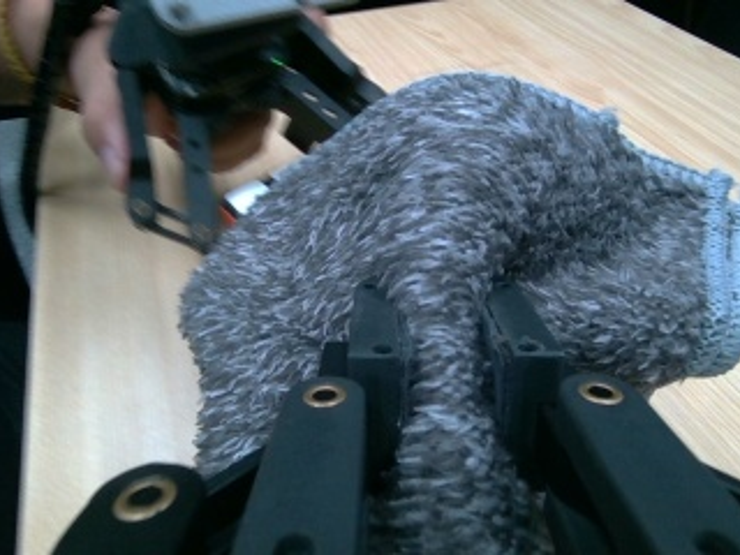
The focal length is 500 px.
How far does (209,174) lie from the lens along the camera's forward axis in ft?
0.62

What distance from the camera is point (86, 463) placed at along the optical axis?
0.21 m

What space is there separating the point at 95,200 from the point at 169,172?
47mm

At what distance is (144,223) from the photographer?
0.600ft

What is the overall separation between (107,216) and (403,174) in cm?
26.2

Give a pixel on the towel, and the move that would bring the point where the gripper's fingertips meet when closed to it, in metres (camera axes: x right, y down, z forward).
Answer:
[459, 232], offset (0.002, -0.015, -0.020)

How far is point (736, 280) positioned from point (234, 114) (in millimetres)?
192

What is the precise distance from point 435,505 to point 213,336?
5.7 cm

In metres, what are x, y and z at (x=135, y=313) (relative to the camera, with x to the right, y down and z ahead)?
(-0.117, 0.018, 0.257)

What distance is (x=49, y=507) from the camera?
194 millimetres

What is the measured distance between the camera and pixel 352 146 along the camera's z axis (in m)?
0.11

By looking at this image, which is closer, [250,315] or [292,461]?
[292,461]

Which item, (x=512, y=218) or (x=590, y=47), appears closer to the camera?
(x=512, y=218)

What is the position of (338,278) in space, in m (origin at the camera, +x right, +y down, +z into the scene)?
(-0.006, 0.000, 0.097)

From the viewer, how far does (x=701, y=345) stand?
3.67 inches

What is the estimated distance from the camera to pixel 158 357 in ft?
0.79

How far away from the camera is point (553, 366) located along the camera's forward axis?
2.89 inches

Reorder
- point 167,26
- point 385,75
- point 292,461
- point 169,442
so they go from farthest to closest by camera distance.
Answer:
point 385,75, point 169,442, point 167,26, point 292,461
